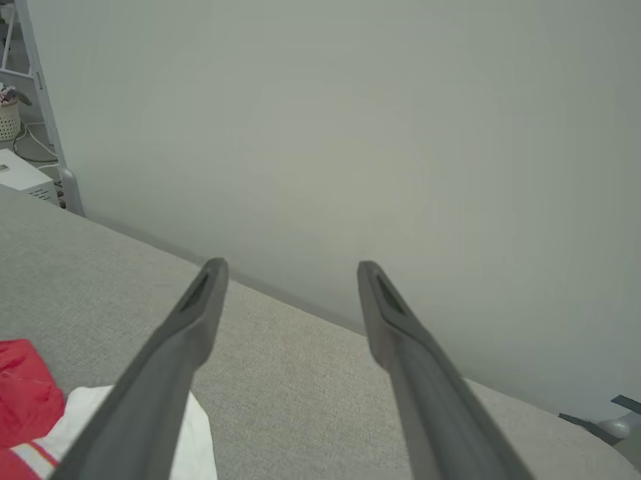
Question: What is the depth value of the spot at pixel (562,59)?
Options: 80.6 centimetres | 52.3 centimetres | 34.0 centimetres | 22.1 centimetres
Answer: 34.0 centimetres

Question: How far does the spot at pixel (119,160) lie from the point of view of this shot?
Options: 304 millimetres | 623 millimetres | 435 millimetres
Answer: 623 millimetres

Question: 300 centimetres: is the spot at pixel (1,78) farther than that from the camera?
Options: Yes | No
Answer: No

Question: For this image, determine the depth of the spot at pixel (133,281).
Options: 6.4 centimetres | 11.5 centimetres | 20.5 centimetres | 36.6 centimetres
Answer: 36.6 centimetres

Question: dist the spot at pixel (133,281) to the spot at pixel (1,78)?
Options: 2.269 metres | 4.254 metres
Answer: 2.269 metres

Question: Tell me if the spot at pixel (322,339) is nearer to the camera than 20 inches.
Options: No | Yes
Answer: Yes

